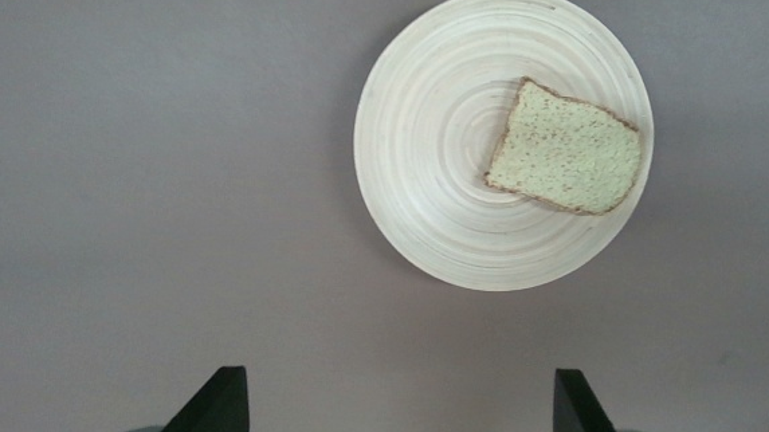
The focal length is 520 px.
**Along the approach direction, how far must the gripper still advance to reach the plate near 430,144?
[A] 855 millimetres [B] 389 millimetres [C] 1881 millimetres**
B

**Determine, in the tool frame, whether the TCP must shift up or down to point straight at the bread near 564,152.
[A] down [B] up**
B

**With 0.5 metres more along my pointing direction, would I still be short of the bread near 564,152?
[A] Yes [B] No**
B

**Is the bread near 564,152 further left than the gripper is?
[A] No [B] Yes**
A

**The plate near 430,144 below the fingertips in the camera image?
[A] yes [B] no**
B

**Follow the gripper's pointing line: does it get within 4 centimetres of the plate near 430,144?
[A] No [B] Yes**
A

